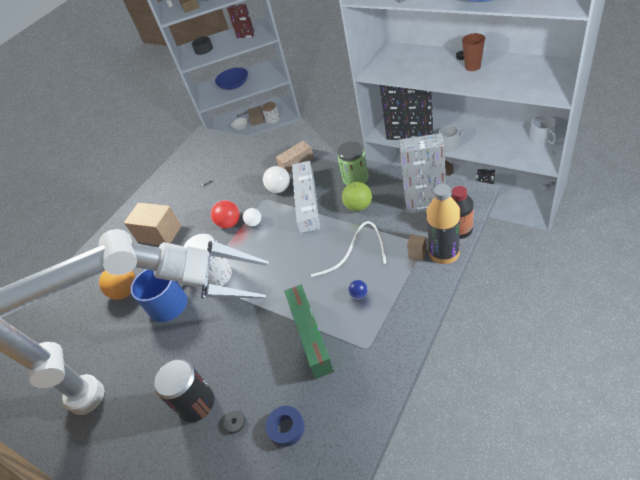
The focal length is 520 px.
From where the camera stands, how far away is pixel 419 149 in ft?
3.467

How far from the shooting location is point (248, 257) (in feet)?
3.307

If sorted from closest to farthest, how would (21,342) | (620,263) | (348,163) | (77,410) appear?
(21,342), (77,410), (348,163), (620,263)

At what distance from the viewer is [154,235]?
1249 mm

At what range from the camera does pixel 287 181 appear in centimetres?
128.7

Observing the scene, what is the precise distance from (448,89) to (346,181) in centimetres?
85.5

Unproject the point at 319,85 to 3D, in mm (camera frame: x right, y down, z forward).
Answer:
(-3, -964, 3228)

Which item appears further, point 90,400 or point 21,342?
point 90,400

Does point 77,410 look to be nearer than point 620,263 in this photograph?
Yes

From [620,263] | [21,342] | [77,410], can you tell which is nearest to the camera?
[21,342]

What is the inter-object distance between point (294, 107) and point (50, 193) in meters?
1.523

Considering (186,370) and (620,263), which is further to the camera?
(620,263)

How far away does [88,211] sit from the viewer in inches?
112.49

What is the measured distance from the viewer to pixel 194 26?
12.219 feet

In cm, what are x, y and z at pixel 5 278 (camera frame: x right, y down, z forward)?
(-160.0, 19.6, 263.1)

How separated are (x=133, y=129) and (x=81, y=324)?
2.435 meters

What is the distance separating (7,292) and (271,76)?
7.686 ft

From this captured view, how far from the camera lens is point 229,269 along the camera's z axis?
1.151m

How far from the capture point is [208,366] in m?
1.023

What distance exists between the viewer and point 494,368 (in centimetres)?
181.5

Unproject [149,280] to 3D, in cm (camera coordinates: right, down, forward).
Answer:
(-37.4, 8.9, 113.5)

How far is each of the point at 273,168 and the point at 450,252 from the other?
49.0 centimetres

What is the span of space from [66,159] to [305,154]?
2.462 metres
